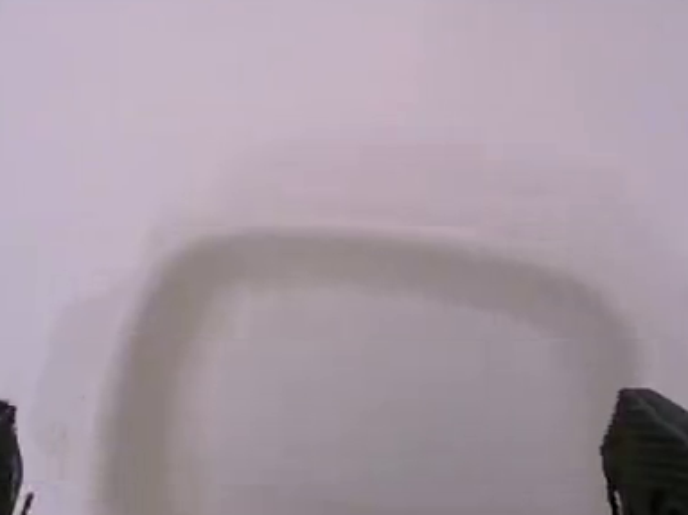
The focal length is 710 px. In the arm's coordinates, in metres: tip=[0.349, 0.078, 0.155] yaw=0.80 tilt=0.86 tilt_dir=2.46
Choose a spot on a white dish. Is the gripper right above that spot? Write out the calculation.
White dish: at (365, 402)
Where the gripper would land: (371, 459)
Offset right in the image ≈ -0.002 m
Offset up in the image ≈ 0.021 m
Image right, in the arm's axes = (cos(yaw), sin(yaw)) = (cos(0.80), sin(0.80)) = (0.697, 0.717)
Image up, in the arm's axes = (-sin(yaw), cos(yaw)) = (-0.717, 0.697)
Move = offset right * image right + offset up * image up = -0.002 * (0.697, 0.717) + 0.021 * (-0.717, 0.697) = (-0.016, 0.013) m
New position = tip + move = (0.349, 0.078) + (-0.016, 0.013) = (0.333, 0.091) m
Length of the move = sqrt((-0.016)^2 + 0.013^2) = 0.021 m
Lined up (within 0.02 m)? 0.021 >= 0.02, so no
